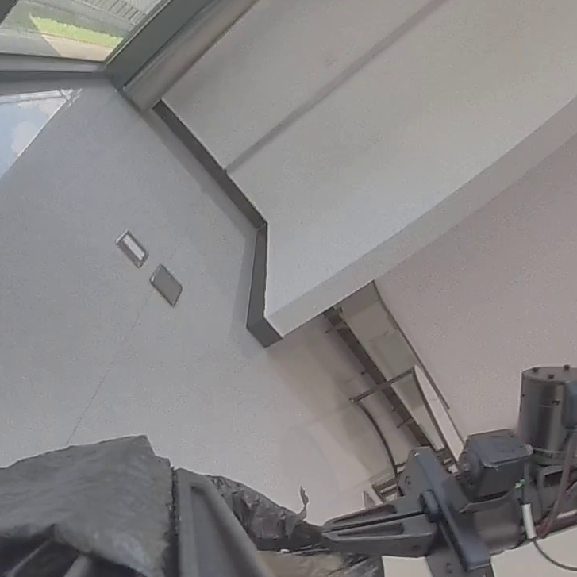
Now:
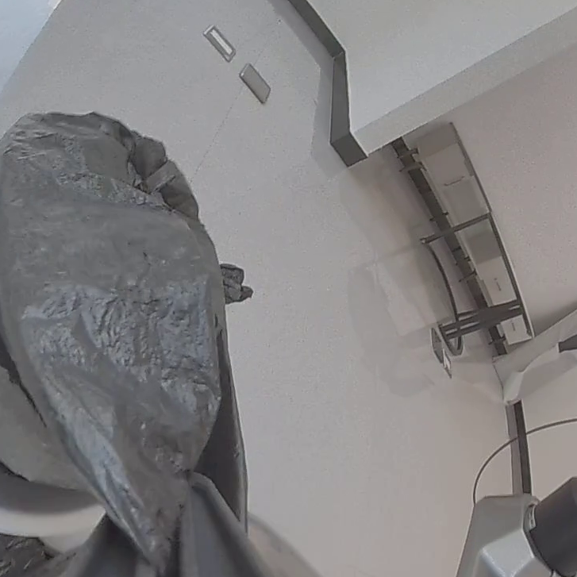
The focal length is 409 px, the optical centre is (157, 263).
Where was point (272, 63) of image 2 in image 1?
[188, 255]
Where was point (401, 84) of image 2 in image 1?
[313, 265]
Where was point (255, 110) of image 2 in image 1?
[163, 315]
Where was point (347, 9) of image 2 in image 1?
[268, 184]
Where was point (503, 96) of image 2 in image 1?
[420, 250]
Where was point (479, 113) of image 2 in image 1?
[399, 273]
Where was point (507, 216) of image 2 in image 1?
[434, 363]
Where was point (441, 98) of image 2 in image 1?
[355, 276]
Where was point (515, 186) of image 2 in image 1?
[441, 331]
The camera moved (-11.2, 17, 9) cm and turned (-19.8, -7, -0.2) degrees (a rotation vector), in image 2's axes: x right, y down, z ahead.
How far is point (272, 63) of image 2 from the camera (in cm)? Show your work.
Same point in image 1: (188, 255)
Lens distortion: too large to triangulate
Depth ≈ 142.8 cm
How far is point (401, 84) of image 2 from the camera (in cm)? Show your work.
Same point in image 1: (313, 265)
Lens distortion: too large to triangulate
Depth ≈ 142.0 cm
